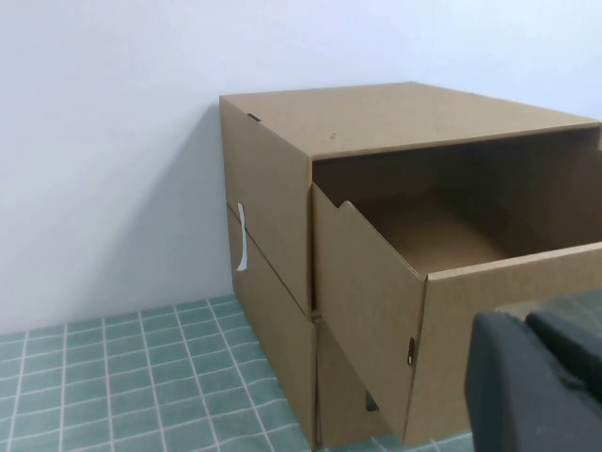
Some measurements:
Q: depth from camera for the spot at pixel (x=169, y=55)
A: About 650 millimetres.
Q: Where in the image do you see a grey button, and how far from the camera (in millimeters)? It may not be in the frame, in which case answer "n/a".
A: n/a
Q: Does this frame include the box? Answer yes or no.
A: Yes.
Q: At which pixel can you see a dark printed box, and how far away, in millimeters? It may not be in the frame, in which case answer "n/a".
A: n/a
